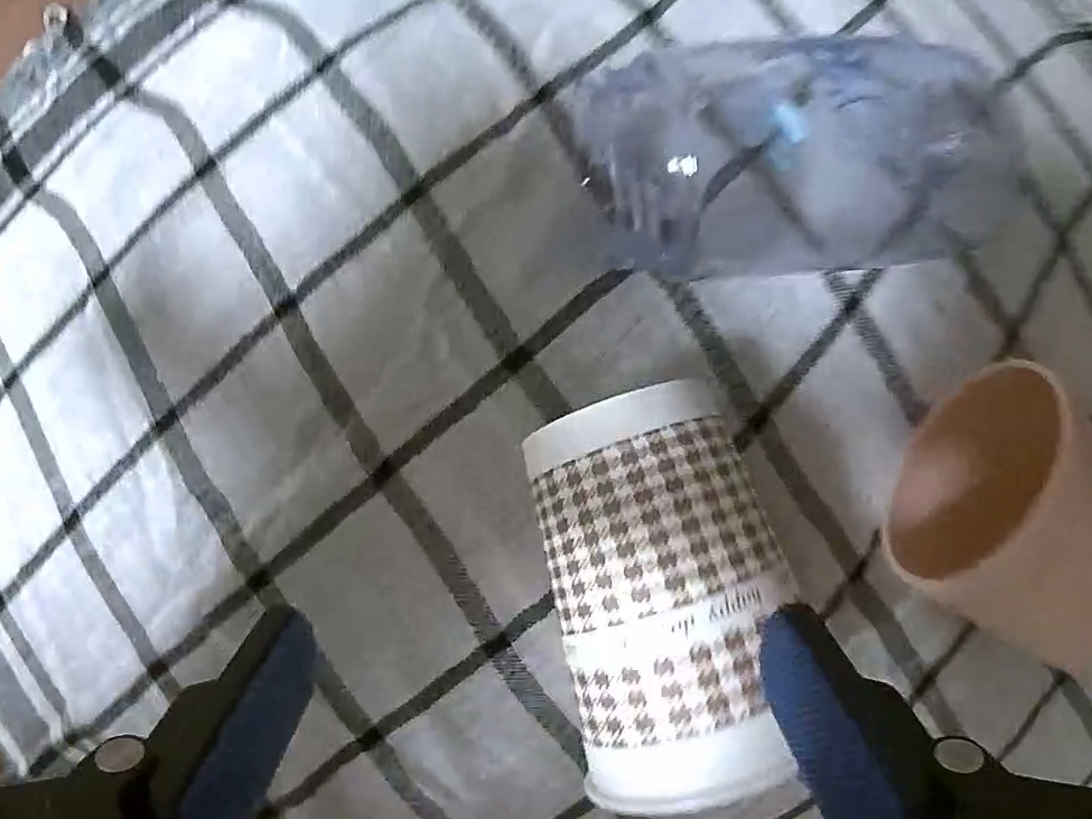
Query: Measured horizontally, which side edge of the photo is a shorter distance from the plain pink cup at (x=995, y=477): left or right?
Result: Right
Query: Seen from the camera, does reaching the plain pink cup at (x=995, y=477) from its right put the hand between the checkered paper cup at (x=659, y=543) and the plain pink cup at (x=995, y=477)?
Result: No
